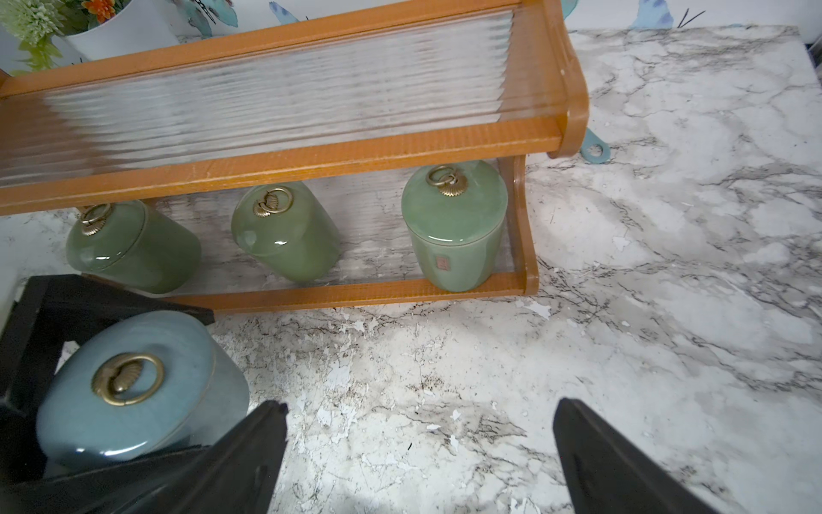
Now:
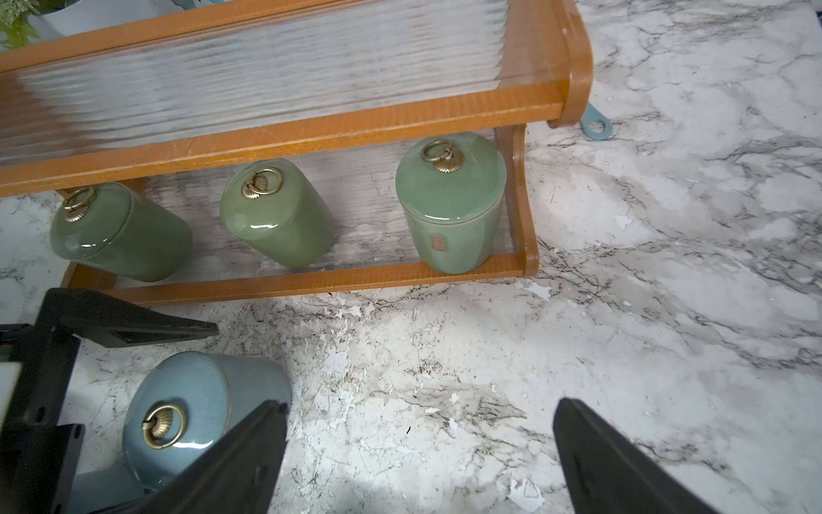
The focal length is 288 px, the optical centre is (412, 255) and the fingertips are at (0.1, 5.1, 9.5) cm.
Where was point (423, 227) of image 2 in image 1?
[428, 247]
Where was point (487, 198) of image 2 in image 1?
[489, 221]
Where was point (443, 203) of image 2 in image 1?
[447, 225]
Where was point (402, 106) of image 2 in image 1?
[410, 136]
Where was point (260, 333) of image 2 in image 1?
[264, 346]
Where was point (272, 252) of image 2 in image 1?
[279, 267]
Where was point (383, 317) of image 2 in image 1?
[386, 333]
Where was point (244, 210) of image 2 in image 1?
[254, 227]
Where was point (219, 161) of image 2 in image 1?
[235, 183]
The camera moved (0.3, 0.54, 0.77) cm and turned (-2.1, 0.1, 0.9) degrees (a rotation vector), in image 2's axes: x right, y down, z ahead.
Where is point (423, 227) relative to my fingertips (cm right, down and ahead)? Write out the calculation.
Match in image 1: (428, 247)
Lens distortion: small
Without the rotation = (428, 247) rotated by (2.1, -0.1, -0.9) degrees = (427, 236)
Parallax in y = 236 - 227 = 9 px, too small to triangulate
Depth by eye ≈ 20.1 cm
Right of the camera ≈ 0.8 cm
Down from the camera ≈ -1.8 cm
Offset = (right, down, depth) - fingertips = (0.8, -1.8, 20.1) - (0.1, 5.1, 9.5) = (0.7, -6.9, 10.6) cm
Between the fingers? no
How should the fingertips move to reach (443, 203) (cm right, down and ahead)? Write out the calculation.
Match in image 1: (447, 225)
Lens distortion: small, but non-square pixels can throw off triangulation
Depth by eye ≈ 19.1 cm
Right of the camera ≈ 2.0 cm
Down from the camera ≈ -3.2 cm
Offset = (right, down, depth) - fingertips = (2.0, -3.2, 19.1) - (0.1, 5.1, 9.5) = (1.9, -8.3, 9.6) cm
Between the fingers? no
